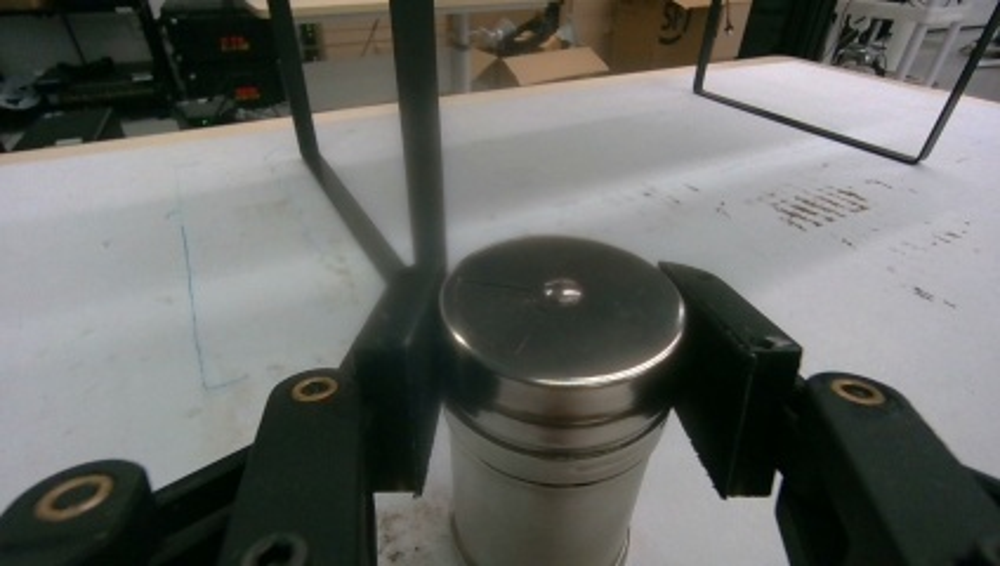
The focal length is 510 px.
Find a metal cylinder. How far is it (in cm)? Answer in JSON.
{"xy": [564, 312], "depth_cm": 7.2}
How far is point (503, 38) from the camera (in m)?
2.292
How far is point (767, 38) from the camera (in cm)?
316.7
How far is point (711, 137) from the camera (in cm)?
37.8
